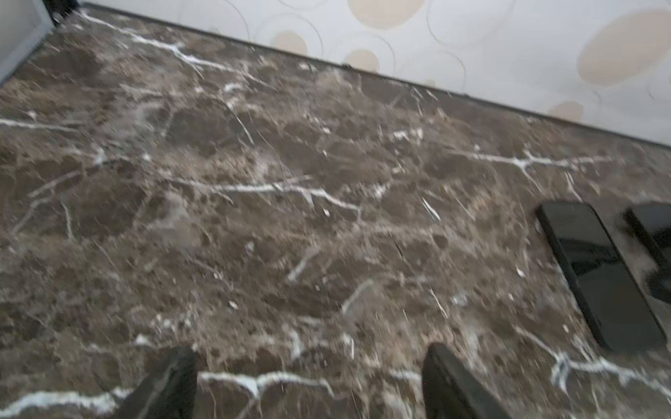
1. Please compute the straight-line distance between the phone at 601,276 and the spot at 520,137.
18.4 centimeters
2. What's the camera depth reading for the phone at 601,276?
37.5 centimeters
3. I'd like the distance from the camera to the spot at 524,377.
30.8 centimeters
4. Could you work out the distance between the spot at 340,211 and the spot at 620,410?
28.7 centimeters
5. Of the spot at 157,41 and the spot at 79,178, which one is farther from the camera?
the spot at 157,41
